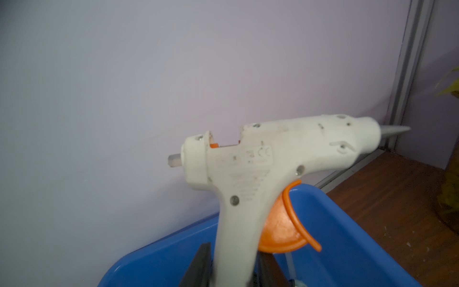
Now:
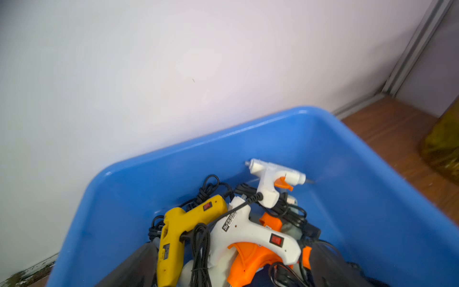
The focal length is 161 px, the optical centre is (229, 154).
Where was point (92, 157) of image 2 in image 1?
[104, 254]
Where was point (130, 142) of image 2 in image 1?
[138, 236]
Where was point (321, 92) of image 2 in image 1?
hidden
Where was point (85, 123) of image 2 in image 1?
[101, 226]
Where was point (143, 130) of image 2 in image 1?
[150, 223]
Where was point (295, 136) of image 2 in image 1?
hidden
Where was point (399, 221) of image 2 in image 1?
out of view
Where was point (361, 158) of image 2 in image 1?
[357, 242]
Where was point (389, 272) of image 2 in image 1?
out of view
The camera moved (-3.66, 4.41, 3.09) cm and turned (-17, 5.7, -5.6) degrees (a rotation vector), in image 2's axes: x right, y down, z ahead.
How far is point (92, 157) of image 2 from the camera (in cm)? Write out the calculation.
In image 1: (104, 254)
Lens distortion: small, but non-square pixels can throw off triangulation
Estimated depth ≈ 22.7 cm
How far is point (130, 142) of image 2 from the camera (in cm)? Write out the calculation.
In image 1: (138, 236)
Lens distortion: small, but non-square pixels can throw off triangulation
Estimated depth ≈ 23.7 cm
